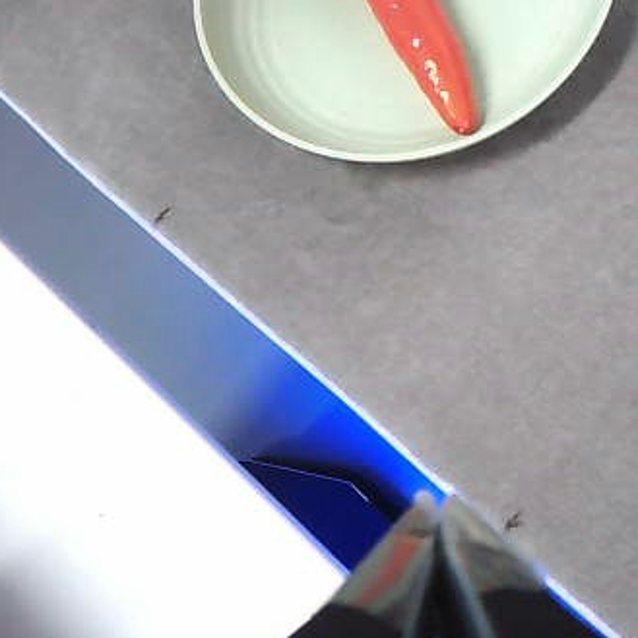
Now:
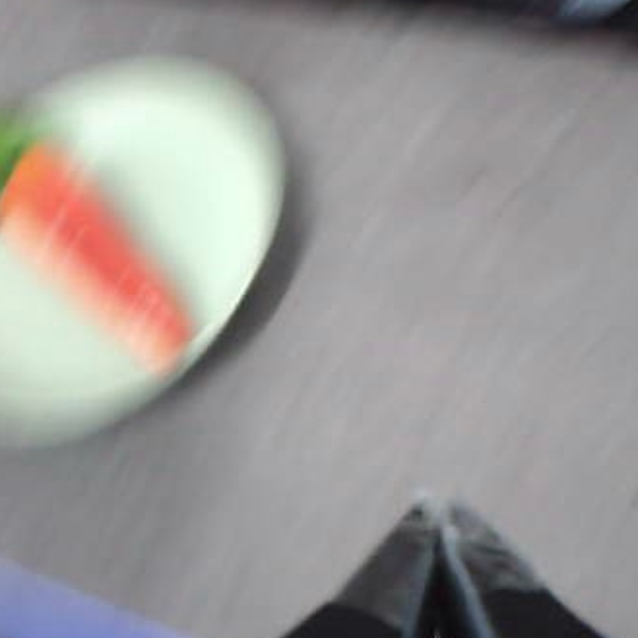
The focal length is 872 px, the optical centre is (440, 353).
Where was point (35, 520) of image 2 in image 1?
[272, 251]
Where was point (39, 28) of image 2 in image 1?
out of view
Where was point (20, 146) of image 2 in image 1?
out of view
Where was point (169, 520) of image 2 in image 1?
[404, 301]
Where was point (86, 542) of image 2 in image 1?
[316, 291]
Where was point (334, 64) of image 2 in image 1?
out of view
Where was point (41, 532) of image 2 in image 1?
[275, 265]
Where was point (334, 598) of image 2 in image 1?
on the gripper
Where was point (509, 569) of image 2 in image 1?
on the gripper
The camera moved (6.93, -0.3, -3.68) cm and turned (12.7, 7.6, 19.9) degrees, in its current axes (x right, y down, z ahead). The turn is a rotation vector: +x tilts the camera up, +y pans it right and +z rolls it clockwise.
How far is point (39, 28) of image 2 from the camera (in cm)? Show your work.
Same point in image 1: out of view, so can't triangulate
Estimated depth ≈ 57.0 cm
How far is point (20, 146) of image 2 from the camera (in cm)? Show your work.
Same point in image 1: out of view, so can't triangulate
Estimated depth ≈ 51.5 cm
